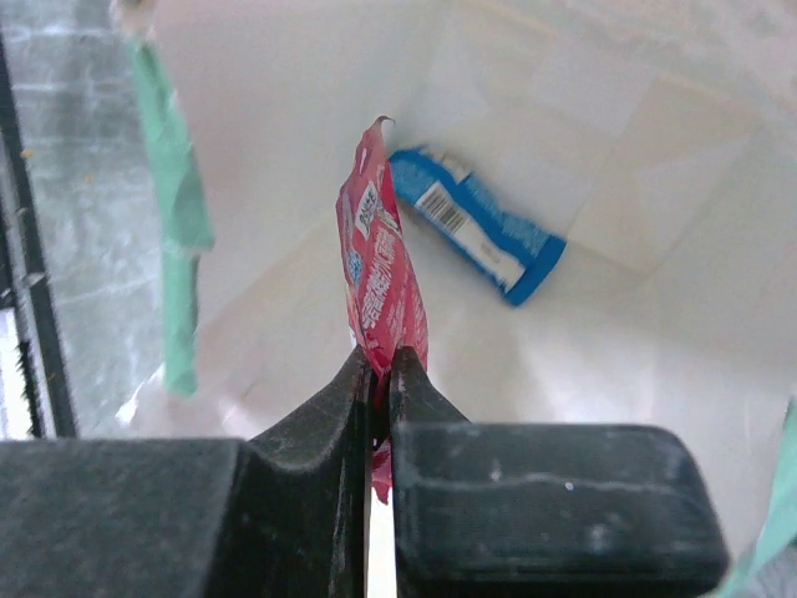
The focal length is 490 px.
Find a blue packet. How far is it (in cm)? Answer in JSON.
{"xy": [499, 242], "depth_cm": 32.3}
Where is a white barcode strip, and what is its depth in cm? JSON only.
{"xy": [438, 204], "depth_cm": 31.9}
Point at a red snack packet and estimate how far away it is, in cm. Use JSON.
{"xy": [382, 293], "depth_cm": 12.9}
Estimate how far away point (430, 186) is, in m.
0.32
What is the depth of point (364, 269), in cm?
12.5
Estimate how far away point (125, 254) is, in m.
0.31
